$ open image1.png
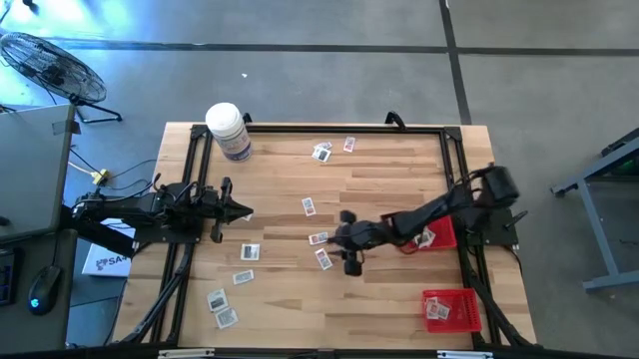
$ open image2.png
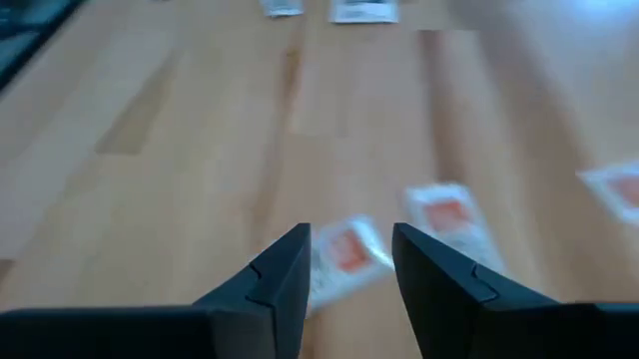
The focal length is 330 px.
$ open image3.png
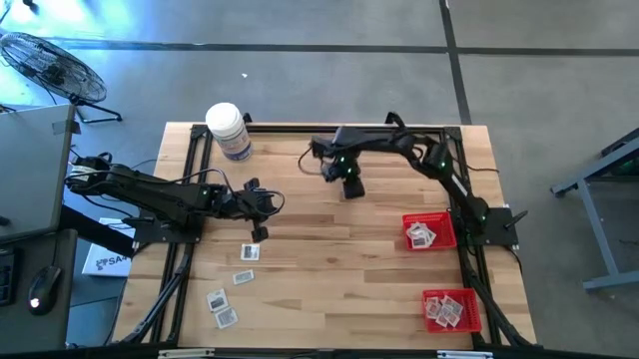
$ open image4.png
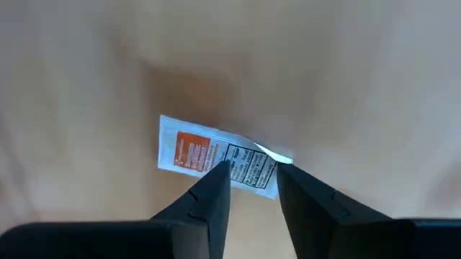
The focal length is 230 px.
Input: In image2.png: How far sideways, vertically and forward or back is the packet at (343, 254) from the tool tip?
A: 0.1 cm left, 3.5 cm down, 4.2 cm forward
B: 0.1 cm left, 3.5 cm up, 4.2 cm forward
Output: A
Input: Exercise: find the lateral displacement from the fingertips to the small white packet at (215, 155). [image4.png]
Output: 1.9 cm left
